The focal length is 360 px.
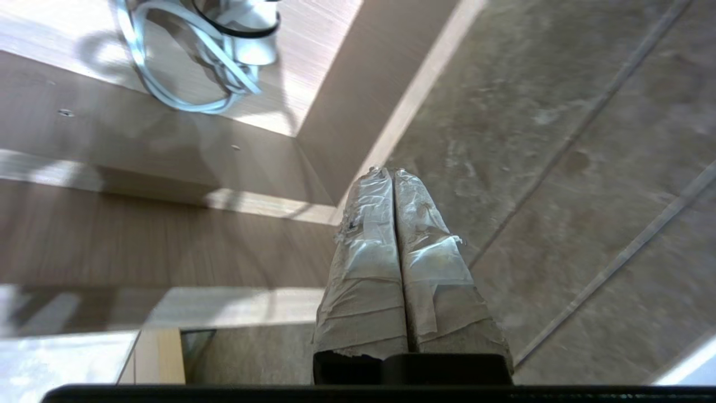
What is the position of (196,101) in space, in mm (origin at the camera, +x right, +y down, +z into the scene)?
(-143, -88, 310)

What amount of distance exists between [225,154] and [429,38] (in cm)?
18.1

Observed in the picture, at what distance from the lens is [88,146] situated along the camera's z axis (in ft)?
0.73

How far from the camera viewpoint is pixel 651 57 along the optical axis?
246 mm

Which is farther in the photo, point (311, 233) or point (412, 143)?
point (412, 143)

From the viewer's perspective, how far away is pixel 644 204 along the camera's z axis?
9.39 inches

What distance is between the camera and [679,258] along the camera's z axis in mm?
221

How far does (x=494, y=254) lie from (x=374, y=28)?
0.741 feet

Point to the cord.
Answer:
[185,84]

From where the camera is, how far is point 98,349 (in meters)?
0.82

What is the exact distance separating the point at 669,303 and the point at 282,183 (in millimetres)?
283

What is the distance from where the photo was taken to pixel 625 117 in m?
0.25

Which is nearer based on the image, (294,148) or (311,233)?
(311,233)

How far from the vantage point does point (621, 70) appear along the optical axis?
0.26 metres

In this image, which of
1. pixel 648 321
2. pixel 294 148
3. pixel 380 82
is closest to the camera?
pixel 648 321

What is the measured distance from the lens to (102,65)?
0.901ft

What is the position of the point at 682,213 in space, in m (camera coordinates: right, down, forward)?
(0.202, 0.007, 0.223)

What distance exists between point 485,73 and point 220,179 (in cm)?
27.0
